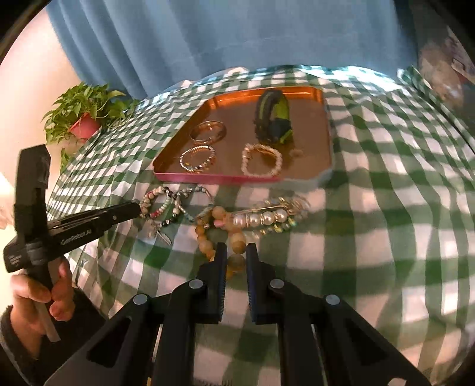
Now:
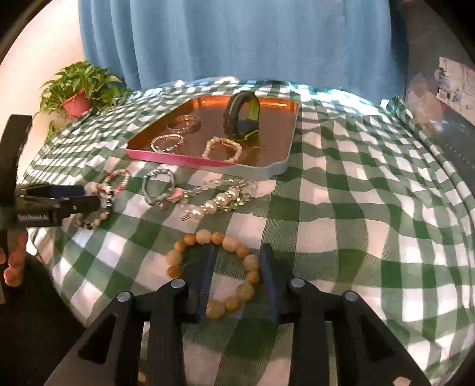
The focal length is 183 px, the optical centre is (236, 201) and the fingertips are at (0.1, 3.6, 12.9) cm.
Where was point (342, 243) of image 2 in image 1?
[396, 253]
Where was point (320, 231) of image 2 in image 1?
[376, 244]
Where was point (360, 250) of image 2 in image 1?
[410, 256]
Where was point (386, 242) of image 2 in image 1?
[429, 242]
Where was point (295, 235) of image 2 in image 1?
[354, 250]
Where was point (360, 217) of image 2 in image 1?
[408, 222]
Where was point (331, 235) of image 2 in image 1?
[386, 246]
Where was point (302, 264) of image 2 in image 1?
[363, 280]
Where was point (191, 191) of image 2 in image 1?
[239, 214]
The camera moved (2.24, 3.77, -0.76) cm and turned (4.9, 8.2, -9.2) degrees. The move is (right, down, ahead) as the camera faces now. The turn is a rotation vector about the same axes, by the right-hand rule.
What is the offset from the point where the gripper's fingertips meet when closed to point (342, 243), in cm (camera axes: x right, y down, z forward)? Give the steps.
In image 1: (396, 253)
Lens distortion: too large to triangulate
Estimated depth: about 11.8 cm
Right of the camera: about 7.9 cm
Down from the camera: about 3.2 cm
From the fingertips = (right, down, depth) - fingertips = (7.9, 3.2, 11.8) - (0.1, 3.6, 12.9) = (7.8, -0.4, -1.1) cm
Between the fingers? no
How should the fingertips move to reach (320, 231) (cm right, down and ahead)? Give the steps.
In image 1: (376, 244)
Lens distortion: too large to triangulate
Estimated depth: about 13.2 cm
Right of the camera: about 6.6 cm
Down from the camera: about 2.4 cm
From the fingertips = (right, down, depth) - fingertips = (6.6, 2.4, 13.2) - (0.1, 3.6, 12.9) = (6.5, -1.2, 0.3) cm
Between the fingers? no
